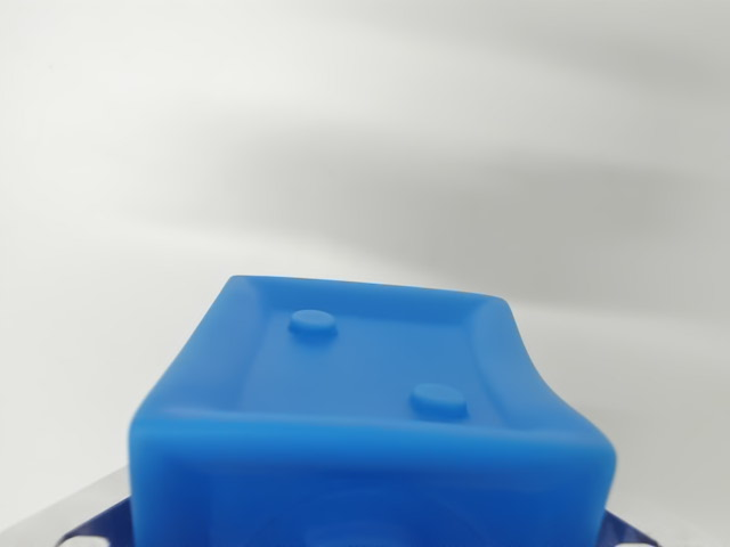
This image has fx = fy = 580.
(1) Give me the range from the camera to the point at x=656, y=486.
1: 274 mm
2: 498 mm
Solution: 1
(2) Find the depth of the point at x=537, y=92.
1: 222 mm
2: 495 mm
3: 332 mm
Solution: 1
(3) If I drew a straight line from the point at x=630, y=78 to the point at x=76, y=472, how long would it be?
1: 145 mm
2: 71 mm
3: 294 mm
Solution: 3
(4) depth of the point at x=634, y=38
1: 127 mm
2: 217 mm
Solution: 2
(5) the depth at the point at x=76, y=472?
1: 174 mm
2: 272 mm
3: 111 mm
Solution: 2
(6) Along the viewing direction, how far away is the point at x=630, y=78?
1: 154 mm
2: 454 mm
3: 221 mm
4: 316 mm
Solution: 3
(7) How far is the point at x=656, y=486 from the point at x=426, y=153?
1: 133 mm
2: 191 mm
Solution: 2
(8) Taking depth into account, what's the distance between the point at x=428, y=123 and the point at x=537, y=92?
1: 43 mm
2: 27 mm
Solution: 1
